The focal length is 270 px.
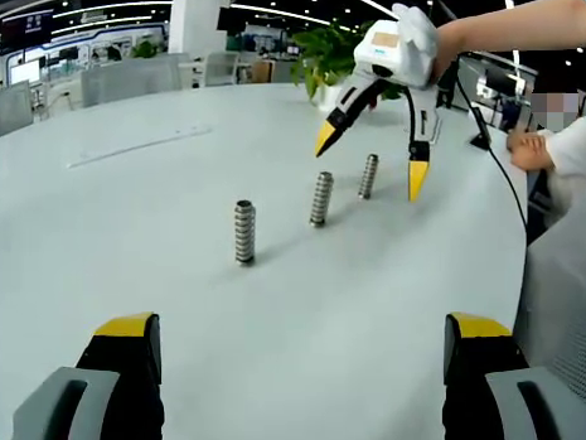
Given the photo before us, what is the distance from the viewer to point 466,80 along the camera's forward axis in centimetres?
452.4

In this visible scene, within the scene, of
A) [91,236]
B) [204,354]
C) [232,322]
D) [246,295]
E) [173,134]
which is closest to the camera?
[204,354]

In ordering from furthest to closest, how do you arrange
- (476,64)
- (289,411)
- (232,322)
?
1. (476,64)
2. (232,322)
3. (289,411)

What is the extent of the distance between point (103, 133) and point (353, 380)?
2.151 feet

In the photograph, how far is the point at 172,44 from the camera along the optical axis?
4.439 meters

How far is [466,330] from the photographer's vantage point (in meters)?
0.082

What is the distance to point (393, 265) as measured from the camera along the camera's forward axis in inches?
9.45

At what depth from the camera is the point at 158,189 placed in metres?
0.312

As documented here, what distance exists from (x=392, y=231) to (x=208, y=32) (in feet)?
19.679

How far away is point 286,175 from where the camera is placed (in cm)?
37.2

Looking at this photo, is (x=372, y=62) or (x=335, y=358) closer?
(x=335, y=358)

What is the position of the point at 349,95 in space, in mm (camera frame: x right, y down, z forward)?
(68, -149, 290)

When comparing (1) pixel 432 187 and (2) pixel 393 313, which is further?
(1) pixel 432 187

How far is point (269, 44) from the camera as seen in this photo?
5.231m

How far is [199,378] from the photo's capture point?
13.8 centimetres

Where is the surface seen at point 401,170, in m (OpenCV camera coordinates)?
(0.190, -0.084, 0.434)

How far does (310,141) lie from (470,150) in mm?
512

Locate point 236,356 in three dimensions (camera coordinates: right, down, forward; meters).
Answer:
(-0.037, 0.090, 0.156)

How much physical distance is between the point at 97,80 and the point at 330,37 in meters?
0.880

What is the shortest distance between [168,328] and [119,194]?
218mm

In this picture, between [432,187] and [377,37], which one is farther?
[432,187]

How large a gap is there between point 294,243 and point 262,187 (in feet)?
0.373

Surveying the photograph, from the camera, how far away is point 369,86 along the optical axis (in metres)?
0.272
